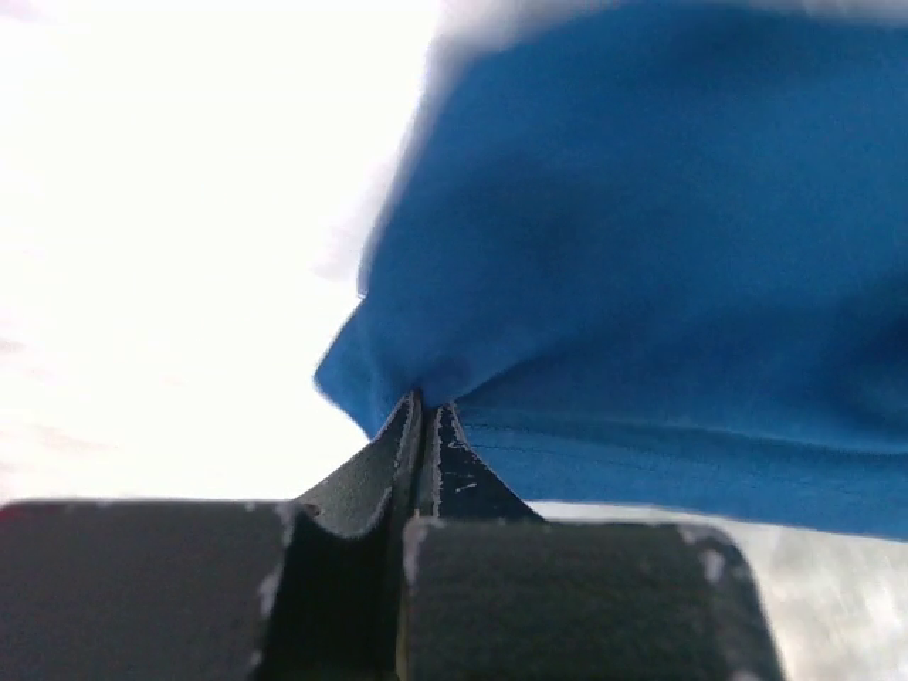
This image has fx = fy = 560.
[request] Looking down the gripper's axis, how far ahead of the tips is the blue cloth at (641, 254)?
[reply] approximately 0.03 m
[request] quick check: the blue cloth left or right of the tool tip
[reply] right
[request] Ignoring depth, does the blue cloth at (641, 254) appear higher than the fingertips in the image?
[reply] yes
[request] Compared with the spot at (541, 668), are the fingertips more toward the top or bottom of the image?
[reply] top
